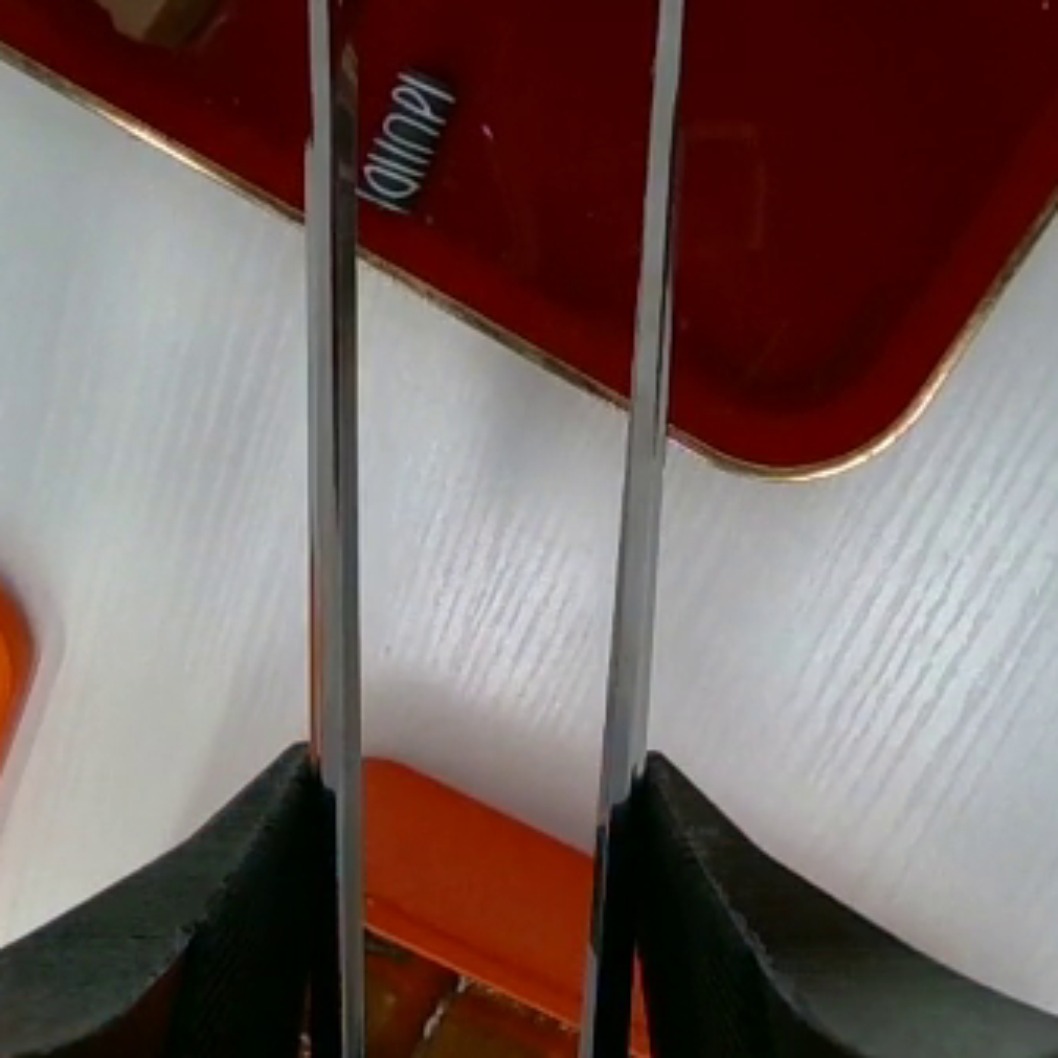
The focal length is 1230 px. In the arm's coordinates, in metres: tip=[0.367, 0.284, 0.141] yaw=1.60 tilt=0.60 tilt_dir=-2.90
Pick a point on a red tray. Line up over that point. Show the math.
Red tray: pixel (915, 42)
Where the gripper would land: (565, 544)
Error right in the picture ≈ 0.062 m
Error up in the picture ≈ 0.097 m
Picture right, in the arm's axes = (cos(yaw), sin(yaw)) = (cos(1.60), sin(1.60)) = (-0.029, 1.000)
Picture up, in the arm's axes = (-sin(yaw), cos(yaw)) = (-1.000, -0.029)
Move = error right · picture right + error up · picture up = 0.062 · (-0.029, 1.000) + 0.097 · (-1.000, -0.029) = (-0.099, 0.059) m
New position = tip + move = (0.367, 0.284) + (-0.099, 0.059) = (0.268, 0.343) m
Distance to move = √((-0.099)² + 0.059²) = 0.115 m
Already lined up (within 0.02 m)? 0.115 ≥ 0.02, so no
